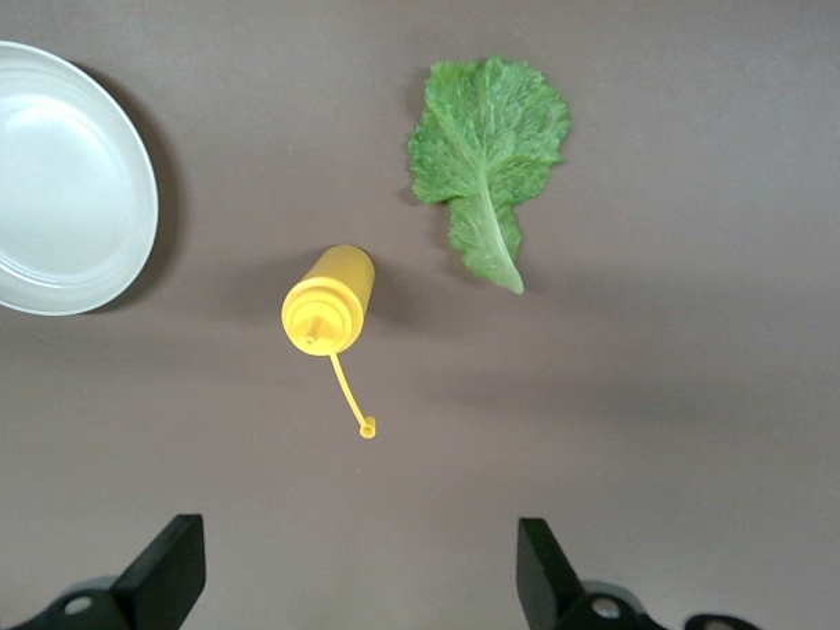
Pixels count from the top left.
Is it untrue that the yellow squeeze bottle at 324,308 is not left of the green lettuce leaf?
yes

Taking error as where the robot ended minus where it should be, in image x increasing rightward: if it should be at the yellow squeeze bottle at 324,308 but ended at the green lettuce leaf, is the error negative or positive?
positive

